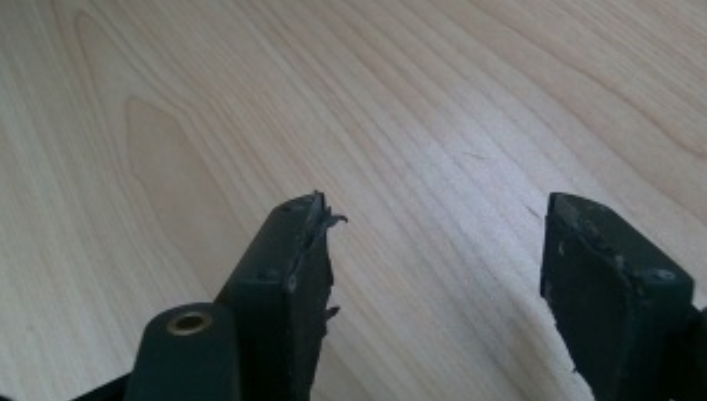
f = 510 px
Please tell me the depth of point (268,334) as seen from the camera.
73 mm
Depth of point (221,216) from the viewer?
168 mm
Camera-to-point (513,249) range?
140 mm
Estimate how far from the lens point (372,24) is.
185 mm
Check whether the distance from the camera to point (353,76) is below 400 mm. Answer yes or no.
yes
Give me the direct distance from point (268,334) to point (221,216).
101 mm
